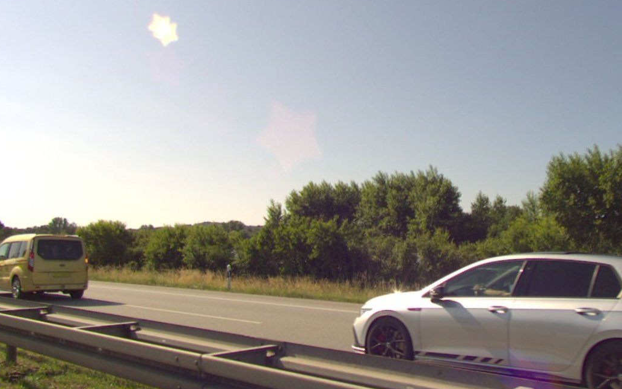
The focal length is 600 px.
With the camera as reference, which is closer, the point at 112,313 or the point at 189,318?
the point at 189,318

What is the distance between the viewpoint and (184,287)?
25.5 m

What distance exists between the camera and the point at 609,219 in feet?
230

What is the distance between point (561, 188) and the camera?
74.1 metres

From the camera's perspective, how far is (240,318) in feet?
43.8

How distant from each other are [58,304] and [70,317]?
1.56 meters

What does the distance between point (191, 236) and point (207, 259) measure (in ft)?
10.4

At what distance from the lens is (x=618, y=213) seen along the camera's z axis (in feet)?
235

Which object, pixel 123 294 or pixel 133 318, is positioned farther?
pixel 123 294

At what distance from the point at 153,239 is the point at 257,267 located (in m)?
15.0

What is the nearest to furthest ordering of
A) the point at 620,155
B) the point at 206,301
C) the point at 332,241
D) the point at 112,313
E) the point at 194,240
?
1. the point at 112,313
2. the point at 206,301
3. the point at 332,241
4. the point at 194,240
5. the point at 620,155

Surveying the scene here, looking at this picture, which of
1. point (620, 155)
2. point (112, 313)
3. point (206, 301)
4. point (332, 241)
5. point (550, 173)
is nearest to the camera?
point (112, 313)

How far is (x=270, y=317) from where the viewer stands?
542 inches

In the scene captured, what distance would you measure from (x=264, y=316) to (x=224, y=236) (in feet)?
95.2

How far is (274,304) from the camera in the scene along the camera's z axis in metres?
17.6

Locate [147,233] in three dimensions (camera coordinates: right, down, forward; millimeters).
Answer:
(-13996, 3341, 51793)

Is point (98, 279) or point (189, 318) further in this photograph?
point (98, 279)

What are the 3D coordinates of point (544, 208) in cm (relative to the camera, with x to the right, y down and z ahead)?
(2923, 172, 7420)

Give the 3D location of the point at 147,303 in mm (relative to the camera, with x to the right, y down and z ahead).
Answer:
(-4723, 3060, 17325)

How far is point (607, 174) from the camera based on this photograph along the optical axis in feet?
231

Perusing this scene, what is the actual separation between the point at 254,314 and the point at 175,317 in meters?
2.22

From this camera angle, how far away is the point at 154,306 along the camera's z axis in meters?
16.2

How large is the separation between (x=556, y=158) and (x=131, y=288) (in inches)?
2709
